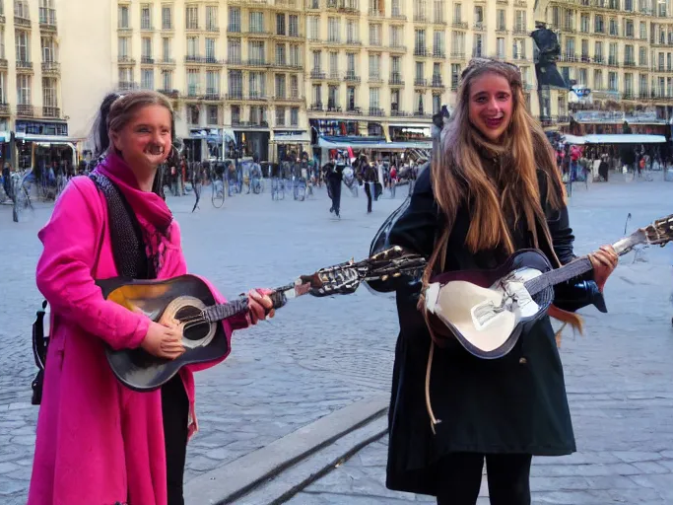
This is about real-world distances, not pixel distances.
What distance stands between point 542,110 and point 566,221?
18.2 m

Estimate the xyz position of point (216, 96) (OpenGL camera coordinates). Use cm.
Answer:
(-930, 1208, -7856)

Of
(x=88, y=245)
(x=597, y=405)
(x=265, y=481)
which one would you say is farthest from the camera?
(x=597, y=405)

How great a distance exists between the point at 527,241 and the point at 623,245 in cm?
28

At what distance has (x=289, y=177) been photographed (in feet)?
130

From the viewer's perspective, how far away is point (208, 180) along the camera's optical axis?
48544mm

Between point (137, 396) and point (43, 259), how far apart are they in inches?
18.2

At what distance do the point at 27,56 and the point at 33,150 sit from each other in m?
9.33

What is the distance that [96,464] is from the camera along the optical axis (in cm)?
268

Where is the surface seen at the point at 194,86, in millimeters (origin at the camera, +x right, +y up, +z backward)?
(-10971, 12839, -78541)

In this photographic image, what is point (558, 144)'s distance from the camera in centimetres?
4191

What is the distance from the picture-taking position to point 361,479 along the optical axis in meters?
4.62

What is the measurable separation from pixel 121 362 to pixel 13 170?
1633 inches

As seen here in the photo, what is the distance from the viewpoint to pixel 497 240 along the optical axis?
9.75 ft

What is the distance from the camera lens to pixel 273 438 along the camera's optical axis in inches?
205

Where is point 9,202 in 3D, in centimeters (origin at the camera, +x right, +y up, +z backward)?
(-913, 139, -2828)

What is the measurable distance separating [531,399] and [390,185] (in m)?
36.4

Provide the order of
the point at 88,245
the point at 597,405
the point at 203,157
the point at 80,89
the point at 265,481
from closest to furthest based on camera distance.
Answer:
the point at 88,245 < the point at 265,481 < the point at 597,405 < the point at 80,89 < the point at 203,157

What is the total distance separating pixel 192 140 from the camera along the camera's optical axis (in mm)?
71926

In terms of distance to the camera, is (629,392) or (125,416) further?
(629,392)

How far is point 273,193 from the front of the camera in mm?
34567

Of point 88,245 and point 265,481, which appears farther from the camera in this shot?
point 265,481

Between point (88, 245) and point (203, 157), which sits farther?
point (203, 157)
